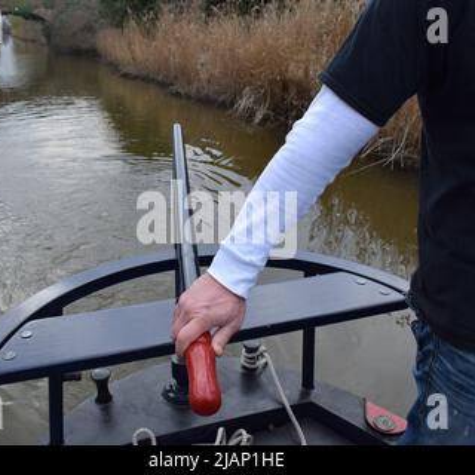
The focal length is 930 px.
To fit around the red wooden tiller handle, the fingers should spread 0.05 m.
